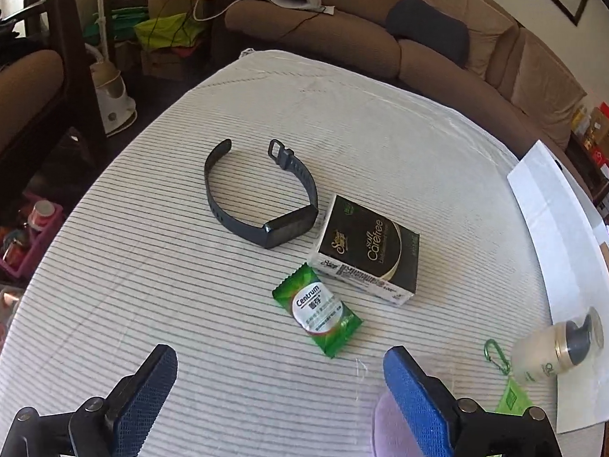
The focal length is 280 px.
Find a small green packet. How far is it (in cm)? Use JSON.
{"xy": [320, 313], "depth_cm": 16.8}
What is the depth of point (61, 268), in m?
0.154
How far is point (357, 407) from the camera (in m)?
0.151
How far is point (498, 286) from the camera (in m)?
0.223
